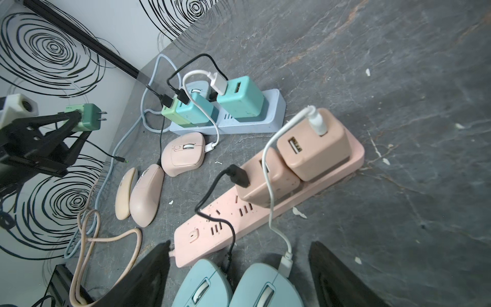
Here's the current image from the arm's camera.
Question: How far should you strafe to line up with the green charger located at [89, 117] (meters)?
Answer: 0.269 meters to the left.

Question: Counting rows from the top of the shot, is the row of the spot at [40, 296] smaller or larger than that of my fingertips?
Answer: Larger.

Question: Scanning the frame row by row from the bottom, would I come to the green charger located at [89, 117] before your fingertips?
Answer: No.

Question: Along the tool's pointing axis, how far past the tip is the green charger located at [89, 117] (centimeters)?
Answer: Approx. 23.2 centimeters.

